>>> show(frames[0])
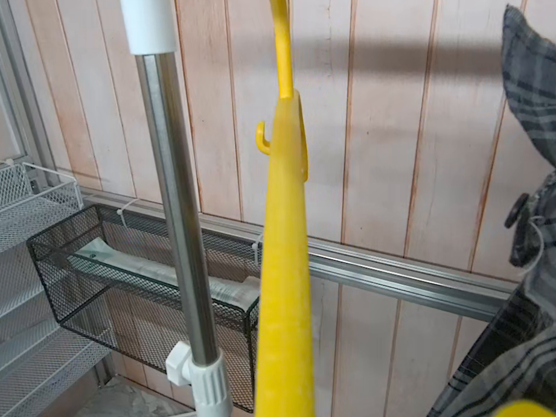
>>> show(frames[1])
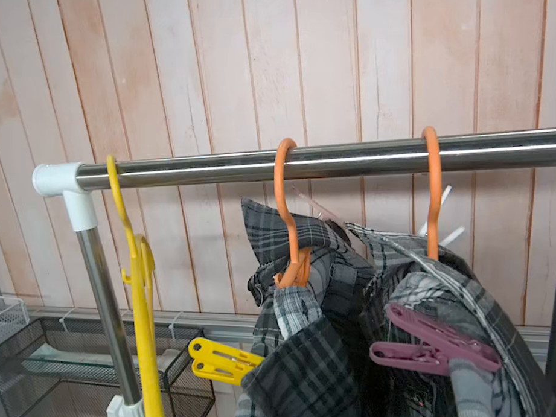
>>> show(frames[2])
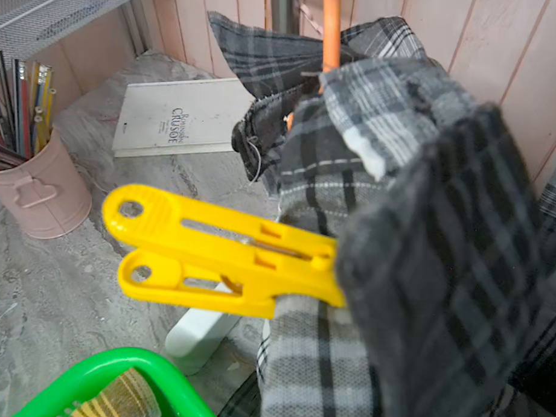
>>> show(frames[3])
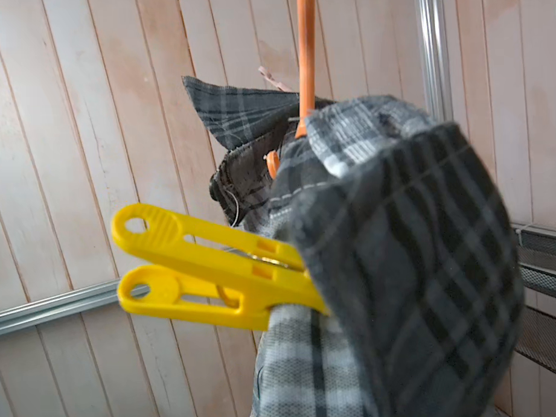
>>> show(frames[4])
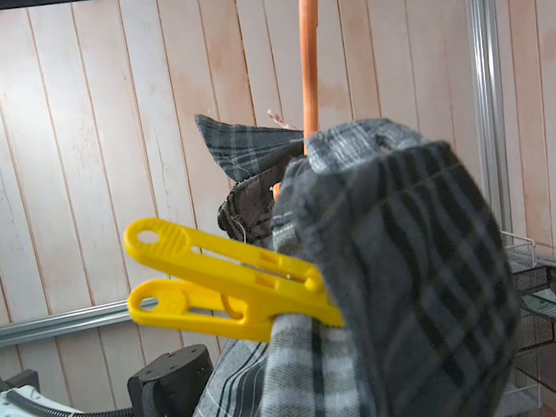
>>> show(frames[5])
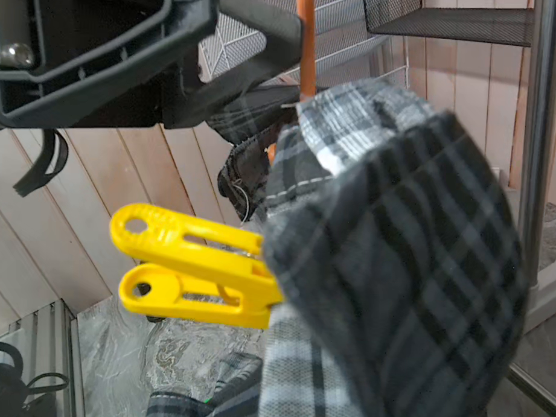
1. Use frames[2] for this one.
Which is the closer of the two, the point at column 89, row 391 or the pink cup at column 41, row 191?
Out of the point at column 89, row 391 and the pink cup at column 41, row 191, closest to the camera is the point at column 89, row 391.
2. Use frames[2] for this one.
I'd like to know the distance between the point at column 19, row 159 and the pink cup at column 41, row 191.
The point at column 19, row 159 and the pink cup at column 41, row 191 sit about 3.9 centimeters from each other.
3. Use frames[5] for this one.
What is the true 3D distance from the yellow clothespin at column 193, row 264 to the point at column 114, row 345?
The Euclidean distance from the yellow clothespin at column 193, row 264 to the point at column 114, row 345 measures 59.0 centimeters.
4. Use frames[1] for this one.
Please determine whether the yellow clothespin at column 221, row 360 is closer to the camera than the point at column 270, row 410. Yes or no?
No.
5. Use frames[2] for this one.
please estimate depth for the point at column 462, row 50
The point at column 462, row 50 lies at roughly 49.5 centimeters from the camera.
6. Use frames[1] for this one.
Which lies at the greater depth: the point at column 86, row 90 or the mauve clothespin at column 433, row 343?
For the point at column 86, row 90 versus the mauve clothespin at column 433, row 343, the deeper object is the point at column 86, row 90.
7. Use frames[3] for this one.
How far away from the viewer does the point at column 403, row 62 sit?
The camera sees the point at column 403, row 62 at a depth of 80.2 centimeters.
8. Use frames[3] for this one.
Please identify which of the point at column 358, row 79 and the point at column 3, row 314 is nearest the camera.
Of the two, the point at column 358, row 79 and the point at column 3, row 314, the one nearest the camera is the point at column 3, row 314.
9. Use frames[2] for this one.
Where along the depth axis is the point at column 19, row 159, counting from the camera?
The camera is separated from the point at column 19, row 159 by 45.8 centimeters.
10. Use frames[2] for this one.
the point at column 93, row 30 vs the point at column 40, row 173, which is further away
From the camera's viewpoint, the farther of the point at column 93, row 30 and the point at column 40, row 173 is the point at column 93, row 30.
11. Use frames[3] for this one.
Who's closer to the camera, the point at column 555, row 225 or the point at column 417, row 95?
Of the point at column 555, row 225 and the point at column 417, row 95, the camera is closer to the point at column 555, row 225.
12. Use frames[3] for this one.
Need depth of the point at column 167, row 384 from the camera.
From the lens, the point at column 167, row 384 is about 74.1 centimeters away.
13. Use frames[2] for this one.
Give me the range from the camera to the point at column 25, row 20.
By my estimate, the point at column 25, row 20 is 54.8 centimeters from the camera.
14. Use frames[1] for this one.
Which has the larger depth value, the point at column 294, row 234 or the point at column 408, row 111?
Between the point at column 294, row 234 and the point at column 408, row 111, the greater distance from the camera belongs to the point at column 408, row 111.
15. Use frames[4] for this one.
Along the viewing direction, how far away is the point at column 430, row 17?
Along the camera's viewing axis, the point at column 430, row 17 is 78.4 centimeters out.
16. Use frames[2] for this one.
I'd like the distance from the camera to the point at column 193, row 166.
The z-distance from the camera to the point at column 193, row 166 is 60.0 centimeters.
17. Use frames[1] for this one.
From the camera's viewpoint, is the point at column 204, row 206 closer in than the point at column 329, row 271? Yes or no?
No.
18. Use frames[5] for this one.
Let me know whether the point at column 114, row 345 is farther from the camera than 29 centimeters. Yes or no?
Yes.
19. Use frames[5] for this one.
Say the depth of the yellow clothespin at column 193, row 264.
The distance from the camera to the yellow clothespin at column 193, row 264 is 8.8 centimeters.
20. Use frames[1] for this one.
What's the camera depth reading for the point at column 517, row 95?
The point at column 517, row 95 sits 46.7 centimeters from the camera.
